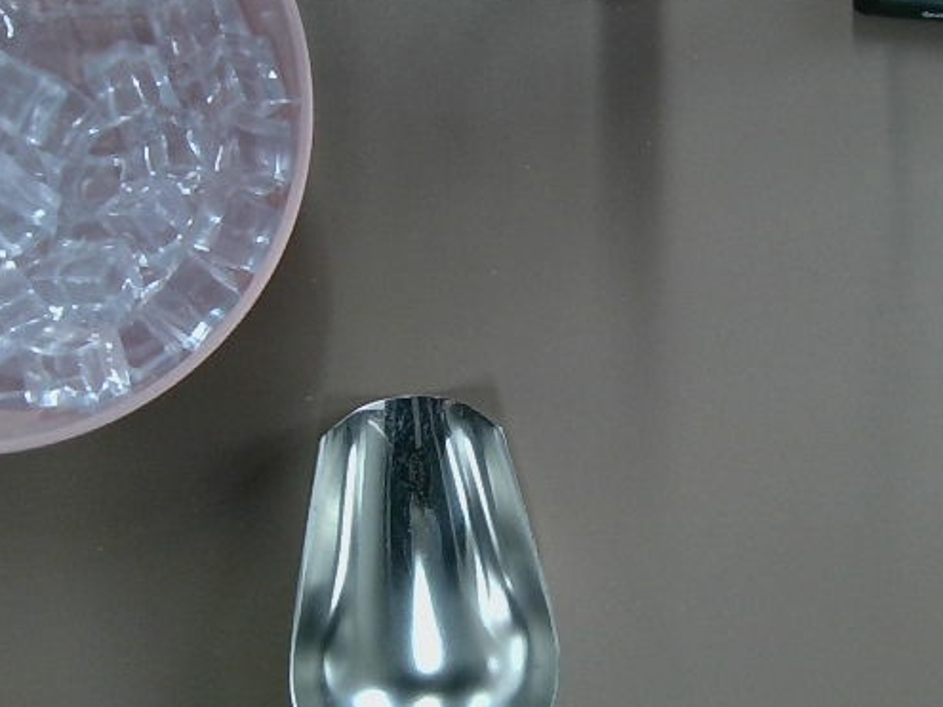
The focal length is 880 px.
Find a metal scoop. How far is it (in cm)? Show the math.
Pixel: (423, 652)
Edges: (298, 598), (552, 621)
Size in pixels = √((552 - 298)² + (621 - 598)²) = 255 px
Real size ≈ 9.4 cm
Depth = focal length × real size / size in pixels = 880 × 9.4 / 255 = 32.4 cm
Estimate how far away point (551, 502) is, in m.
0.365
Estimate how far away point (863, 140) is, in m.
0.374
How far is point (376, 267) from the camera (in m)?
0.354
